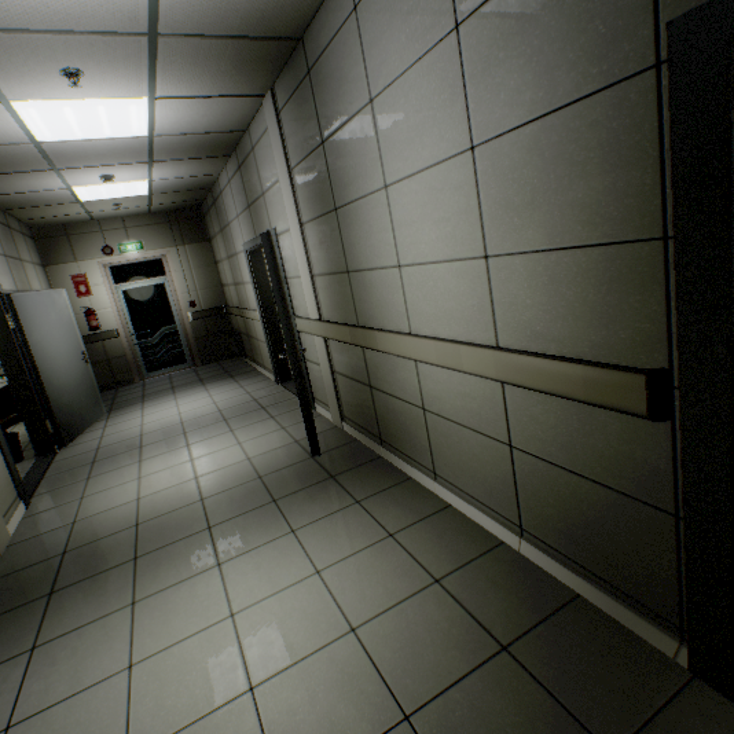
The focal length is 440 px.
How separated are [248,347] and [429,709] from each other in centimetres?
760

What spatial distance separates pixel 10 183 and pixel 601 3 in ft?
20.8

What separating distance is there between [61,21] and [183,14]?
65cm

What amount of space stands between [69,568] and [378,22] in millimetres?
3990

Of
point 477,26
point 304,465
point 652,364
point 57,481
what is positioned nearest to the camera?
point 652,364

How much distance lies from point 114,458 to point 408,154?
473 centimetres

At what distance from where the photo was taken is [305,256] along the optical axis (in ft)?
13.8

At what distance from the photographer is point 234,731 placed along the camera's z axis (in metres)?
1.83

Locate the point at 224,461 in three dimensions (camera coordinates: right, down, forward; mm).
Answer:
(-1419, 933, 4453)

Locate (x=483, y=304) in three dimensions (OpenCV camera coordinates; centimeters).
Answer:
(58, -31, 217)

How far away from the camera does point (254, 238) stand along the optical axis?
5711 mm

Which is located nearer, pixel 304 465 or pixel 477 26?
pixel 477 26

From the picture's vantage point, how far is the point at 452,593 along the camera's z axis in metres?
2.28

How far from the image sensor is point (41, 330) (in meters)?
5.80

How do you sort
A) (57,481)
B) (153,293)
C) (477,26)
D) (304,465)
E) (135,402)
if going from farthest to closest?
(153,293) → (135,402) → (57,481) → (304,465) → (477,26)

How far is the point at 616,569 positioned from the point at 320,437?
121 inches

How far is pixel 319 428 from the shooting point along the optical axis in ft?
15.8

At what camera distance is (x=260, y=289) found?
6.51 meters

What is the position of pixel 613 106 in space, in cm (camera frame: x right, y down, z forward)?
(78, -83, 135)

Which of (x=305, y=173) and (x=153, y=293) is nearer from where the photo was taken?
(x=305, y=173)

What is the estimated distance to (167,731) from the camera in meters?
1.88

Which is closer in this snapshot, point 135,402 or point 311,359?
point 311,359

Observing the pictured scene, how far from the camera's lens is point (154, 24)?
8.52 feet
